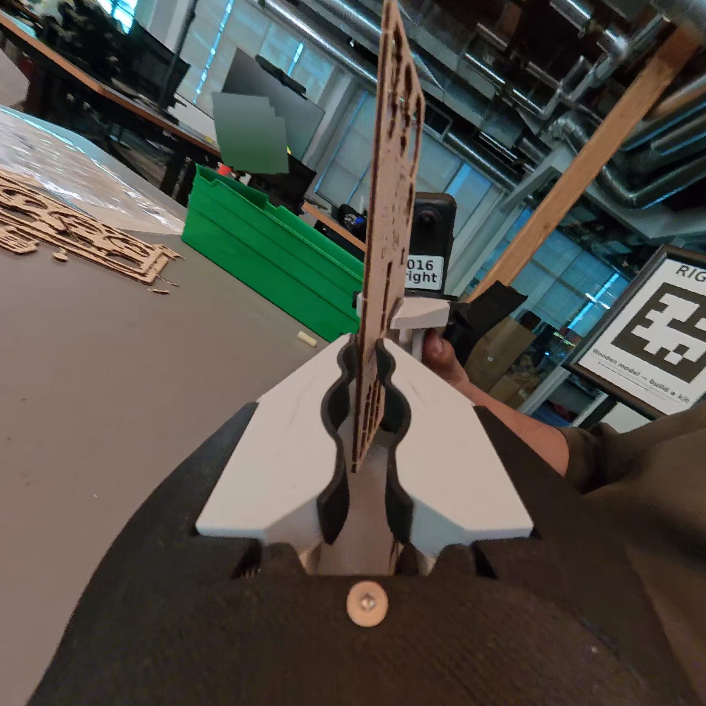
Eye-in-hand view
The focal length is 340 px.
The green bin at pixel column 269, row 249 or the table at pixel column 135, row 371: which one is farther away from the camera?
the green bin
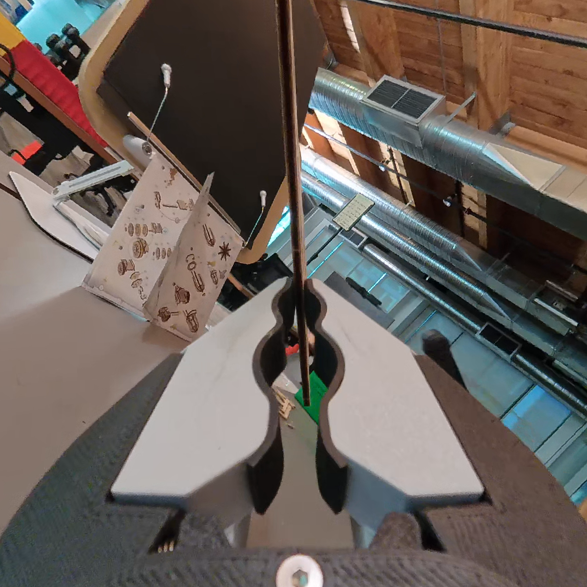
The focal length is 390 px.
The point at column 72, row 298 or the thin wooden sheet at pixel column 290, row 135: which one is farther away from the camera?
the point at column 72, row 298
